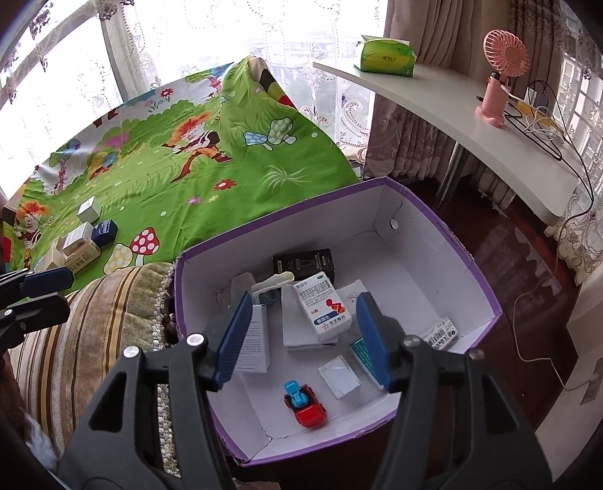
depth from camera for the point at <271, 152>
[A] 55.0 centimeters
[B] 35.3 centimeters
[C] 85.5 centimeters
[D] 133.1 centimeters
B
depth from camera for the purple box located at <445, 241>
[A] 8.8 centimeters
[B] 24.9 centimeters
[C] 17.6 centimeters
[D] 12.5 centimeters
B
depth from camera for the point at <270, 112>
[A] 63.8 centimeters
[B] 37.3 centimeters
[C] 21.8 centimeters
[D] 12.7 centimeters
B
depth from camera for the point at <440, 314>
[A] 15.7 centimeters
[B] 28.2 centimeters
B
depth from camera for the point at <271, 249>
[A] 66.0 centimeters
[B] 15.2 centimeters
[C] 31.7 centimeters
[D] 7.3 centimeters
C
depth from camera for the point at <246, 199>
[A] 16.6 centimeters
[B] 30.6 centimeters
B
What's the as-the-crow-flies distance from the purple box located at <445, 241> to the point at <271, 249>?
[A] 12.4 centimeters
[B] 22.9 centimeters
B
